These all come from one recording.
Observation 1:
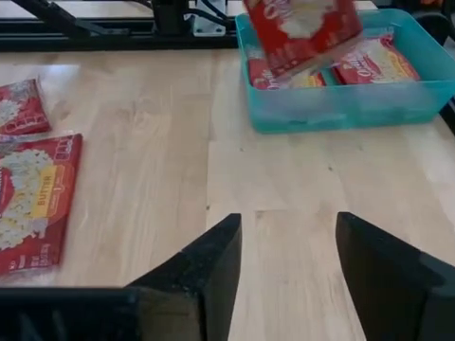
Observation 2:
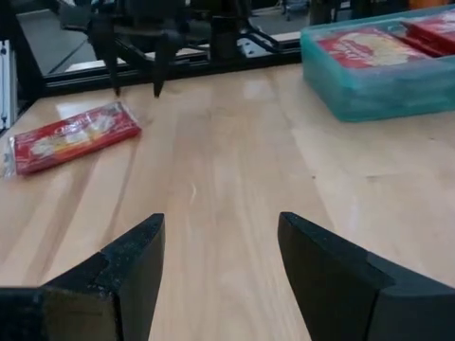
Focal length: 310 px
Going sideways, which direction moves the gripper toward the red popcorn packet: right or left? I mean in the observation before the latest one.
Left
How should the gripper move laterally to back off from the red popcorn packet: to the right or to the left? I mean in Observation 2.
Right
